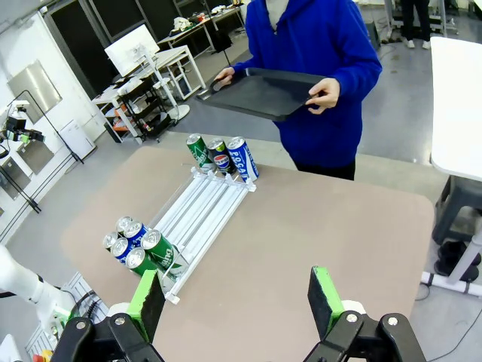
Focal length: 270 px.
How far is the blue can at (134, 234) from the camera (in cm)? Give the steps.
True size ≈ 4.9 cm
Edge pixels: (129, 240), (144, 225)
Size in the image = √((144 - 129)² + (240 - 225)²) = 21 px
Distance from the camera = focal length × true size / size in the image = 270 × 4.9 / 21 = 63.0 cm
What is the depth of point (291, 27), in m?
0.642
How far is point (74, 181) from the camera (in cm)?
343.7
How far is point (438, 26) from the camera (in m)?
2.826
